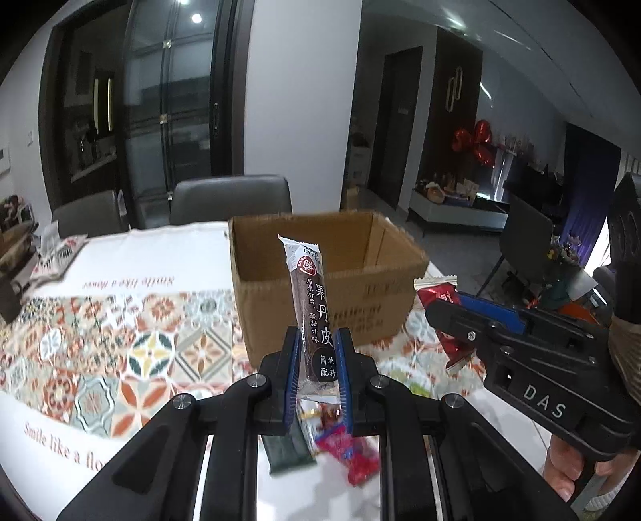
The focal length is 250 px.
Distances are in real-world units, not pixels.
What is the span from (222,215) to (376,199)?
9.052 feet

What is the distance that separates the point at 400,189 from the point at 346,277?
2.826m

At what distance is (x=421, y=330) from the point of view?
0.386 meters

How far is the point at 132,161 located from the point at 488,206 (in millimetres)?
3426

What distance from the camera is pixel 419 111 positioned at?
6.665 feet

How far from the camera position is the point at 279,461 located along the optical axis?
0.204m

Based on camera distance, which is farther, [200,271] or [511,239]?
[511,239]

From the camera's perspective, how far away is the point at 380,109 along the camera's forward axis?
109.49 inches

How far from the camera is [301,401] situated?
27.7 cm

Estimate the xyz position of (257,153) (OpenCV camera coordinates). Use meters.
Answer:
(-0.333, -0.657, 1.217)

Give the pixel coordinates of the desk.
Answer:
(60,453)

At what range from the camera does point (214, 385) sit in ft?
0.916

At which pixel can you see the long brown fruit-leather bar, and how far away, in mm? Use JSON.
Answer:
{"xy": [315, 305], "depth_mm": 128}

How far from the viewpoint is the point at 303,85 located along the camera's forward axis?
40.46 inches

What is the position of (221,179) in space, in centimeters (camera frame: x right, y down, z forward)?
(-28.7, -27.7, 66.0)

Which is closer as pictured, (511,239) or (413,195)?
(511,239)

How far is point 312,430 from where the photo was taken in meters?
0.240

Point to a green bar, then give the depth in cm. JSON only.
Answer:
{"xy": [287, 451], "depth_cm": 21.4}

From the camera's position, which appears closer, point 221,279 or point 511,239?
point 221,279

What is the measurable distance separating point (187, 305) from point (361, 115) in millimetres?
3811
